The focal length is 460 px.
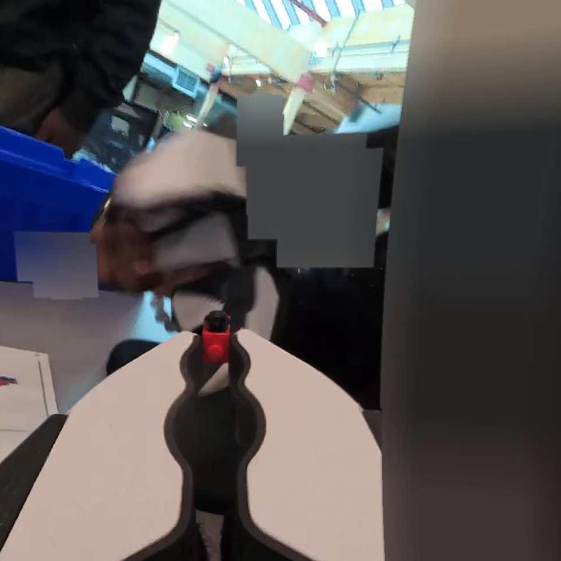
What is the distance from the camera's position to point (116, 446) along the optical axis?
3.12 inches

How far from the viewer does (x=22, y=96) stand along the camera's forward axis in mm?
768

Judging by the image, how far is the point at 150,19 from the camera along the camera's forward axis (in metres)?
0.836

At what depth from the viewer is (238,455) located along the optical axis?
0.855 feet

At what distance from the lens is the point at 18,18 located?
735 millimetres

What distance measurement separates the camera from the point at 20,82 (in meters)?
0.765

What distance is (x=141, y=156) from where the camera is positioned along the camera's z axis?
0.521ft

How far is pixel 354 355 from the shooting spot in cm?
30.1
